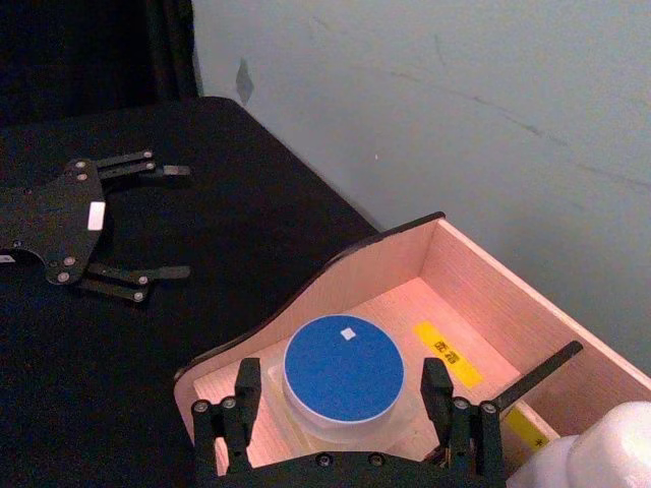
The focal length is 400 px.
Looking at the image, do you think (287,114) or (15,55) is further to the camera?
(15,55)

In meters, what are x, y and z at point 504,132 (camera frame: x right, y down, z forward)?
(0.138, -0.085, 0.303)

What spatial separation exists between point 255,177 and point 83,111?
457 millimetres

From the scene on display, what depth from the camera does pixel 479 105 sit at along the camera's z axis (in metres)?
0.312

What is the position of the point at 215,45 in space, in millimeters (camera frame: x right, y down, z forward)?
(-191, -353, 706)

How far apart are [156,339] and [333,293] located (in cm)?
18.1

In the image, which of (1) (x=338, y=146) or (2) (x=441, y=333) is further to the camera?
(1) (x=338, y=146)

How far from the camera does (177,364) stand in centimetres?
32.3

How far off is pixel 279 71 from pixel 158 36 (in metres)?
0.339

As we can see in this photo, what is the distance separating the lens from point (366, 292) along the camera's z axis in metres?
0.270

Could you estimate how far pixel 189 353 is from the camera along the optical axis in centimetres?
33.2

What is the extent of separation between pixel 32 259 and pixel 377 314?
0.216 metres

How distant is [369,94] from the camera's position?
0.416 metres

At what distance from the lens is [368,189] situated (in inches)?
18.65

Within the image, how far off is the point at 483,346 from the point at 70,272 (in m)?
0.253

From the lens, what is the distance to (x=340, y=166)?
19.99 inches

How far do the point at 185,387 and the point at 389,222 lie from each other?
0.302 metres

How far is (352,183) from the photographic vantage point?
497mm

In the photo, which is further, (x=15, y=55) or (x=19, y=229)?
(x=15, y=55)

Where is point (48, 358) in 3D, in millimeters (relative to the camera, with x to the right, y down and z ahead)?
(-220, 92, 318)

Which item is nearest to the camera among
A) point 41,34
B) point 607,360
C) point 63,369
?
point 607,360

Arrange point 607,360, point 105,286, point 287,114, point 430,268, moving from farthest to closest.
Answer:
point 287,114 → point 430,268 → point 105,286 → point 607,360

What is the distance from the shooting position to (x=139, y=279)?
237 mm
